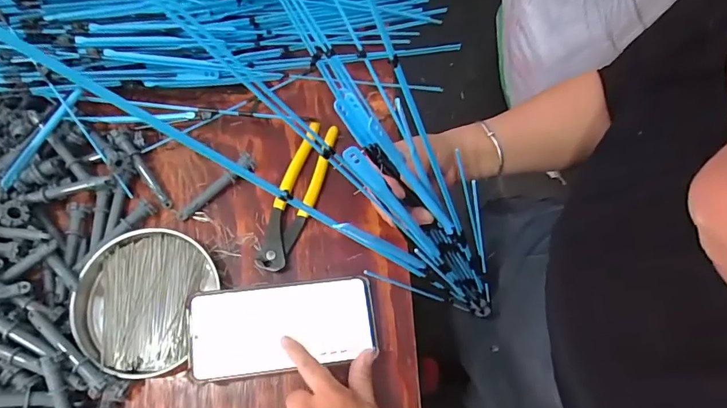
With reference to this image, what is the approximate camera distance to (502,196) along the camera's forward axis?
0.643 m

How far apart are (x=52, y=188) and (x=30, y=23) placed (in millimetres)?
165

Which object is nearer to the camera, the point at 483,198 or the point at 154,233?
the point at 154,233

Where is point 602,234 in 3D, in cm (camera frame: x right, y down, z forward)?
(15.5, 2.0, 30.2)

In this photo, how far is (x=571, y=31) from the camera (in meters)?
0.986

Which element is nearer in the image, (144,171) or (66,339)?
(66,339)

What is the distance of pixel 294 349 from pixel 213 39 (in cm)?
33.4

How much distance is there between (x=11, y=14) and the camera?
431mm

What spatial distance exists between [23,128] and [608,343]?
0.545 m

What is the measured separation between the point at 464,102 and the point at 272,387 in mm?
1210

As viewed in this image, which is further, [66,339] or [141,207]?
[141,207]

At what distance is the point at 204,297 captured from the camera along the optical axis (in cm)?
38.7

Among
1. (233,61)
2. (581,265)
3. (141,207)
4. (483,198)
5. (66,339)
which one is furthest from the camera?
(483,198)

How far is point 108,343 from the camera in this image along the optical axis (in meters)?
0.393

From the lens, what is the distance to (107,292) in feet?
1.343

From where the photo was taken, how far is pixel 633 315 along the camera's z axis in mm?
272

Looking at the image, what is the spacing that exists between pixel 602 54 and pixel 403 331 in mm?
852

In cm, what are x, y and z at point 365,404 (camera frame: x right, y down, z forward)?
(0.1, 15.5, 34.4)

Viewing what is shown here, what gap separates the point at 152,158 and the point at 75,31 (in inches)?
5.64

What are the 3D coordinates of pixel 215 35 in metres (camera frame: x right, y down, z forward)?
(-0.160, -0.181, 0.480)

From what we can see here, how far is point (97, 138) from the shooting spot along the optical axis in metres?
0.453

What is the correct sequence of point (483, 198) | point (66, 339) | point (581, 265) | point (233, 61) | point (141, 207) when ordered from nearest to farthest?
1. point (581, 265)
2. point (66, 339)
3. point (141, 207)
4. point (233, 61)
5. point (483, 198)

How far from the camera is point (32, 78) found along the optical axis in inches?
16.94
